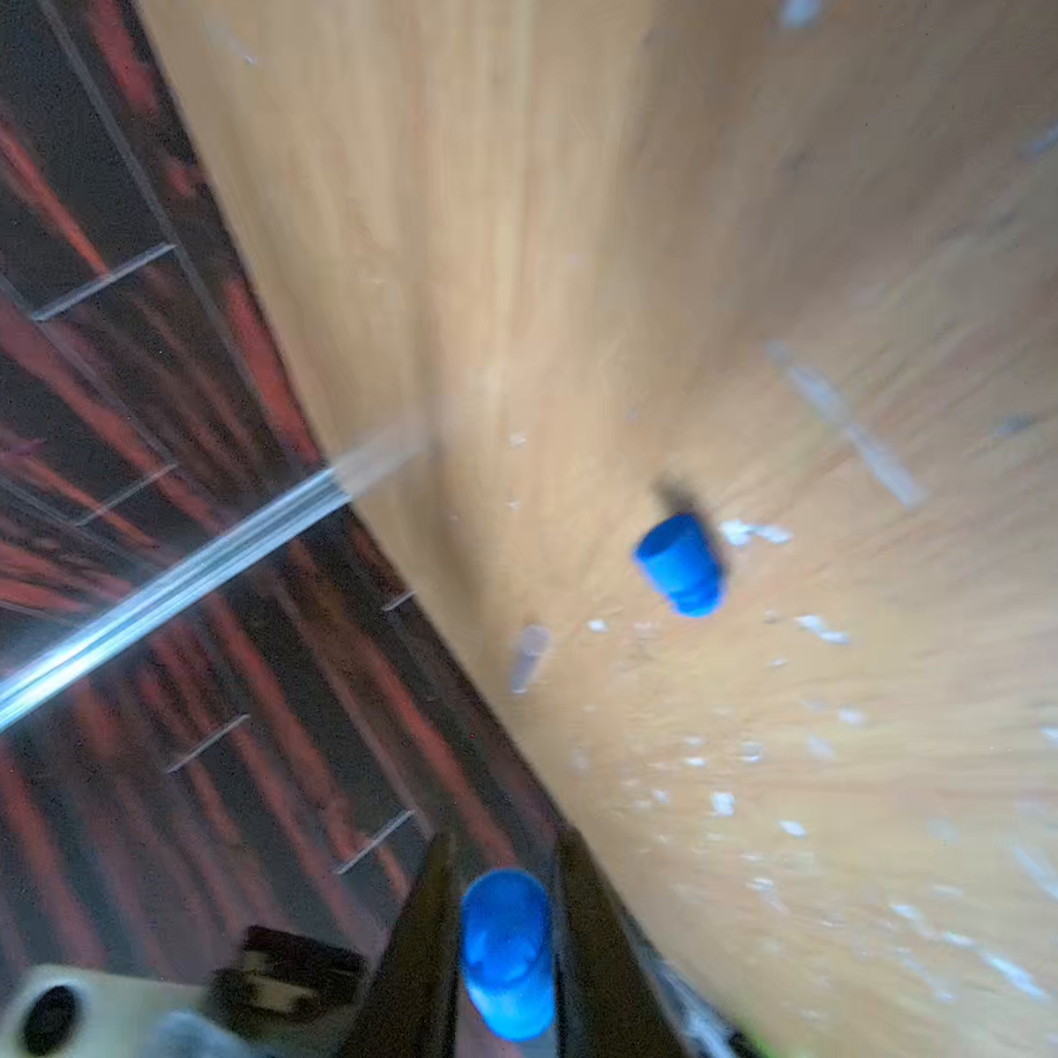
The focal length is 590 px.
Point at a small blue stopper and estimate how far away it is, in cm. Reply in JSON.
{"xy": [674, 553], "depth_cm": 13.2}
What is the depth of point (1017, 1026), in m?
0.14
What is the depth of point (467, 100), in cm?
12.2
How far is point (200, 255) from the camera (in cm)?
48.2
